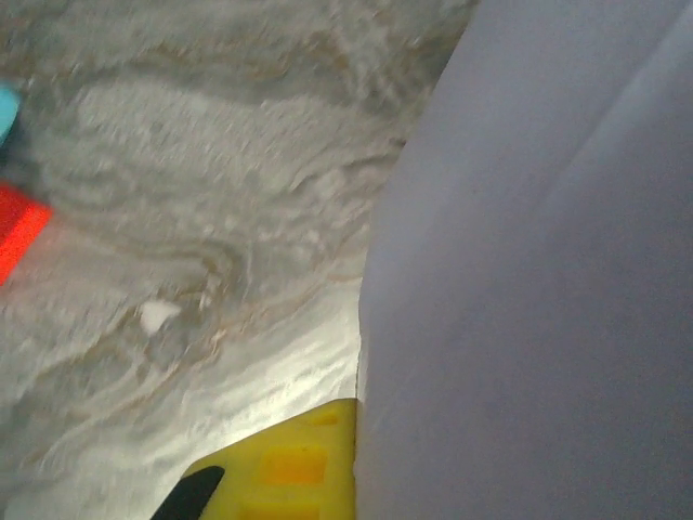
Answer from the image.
How much distance separates the camera from the spot at pixel (x=212, y=289)? Answer in a sentence. Answer: Its depth is about 25.7 cm.
What is the true 3D distance from the spot at pixel (x=212, y=289) to the spot at pixel (x=162, y=223)? Tell me briefly. Answer: About 4.8 cm, straight-line.
What's the distance from my viewpoint to the spot at pixel (x=74, y=40)? Tell me briefly. Answer: Looks like 23.4 cm.
distance camera the spot at pixel (x=186, y=306)
Tell me briefly. Answer: Somewhere near 25.2 cm.
Range to the spot at pixel (x=179, y=152)? Answer in a sentence. Answer: The depth is 25.2 cm.
Check: the spot at pixel (x=65, y=212) nearer than 10 cm to camera? Answer: no
Estimate how far from the lens the spot at pixel (x=162, y=223) is. Answer in a sentence. Answer: The depth is 24.8 cm.
What depth does the camera see the spot at pixel (x=69, y=453) at? Tell me briefly. Answer: Roughly 23.1 cm from the viewpoint.
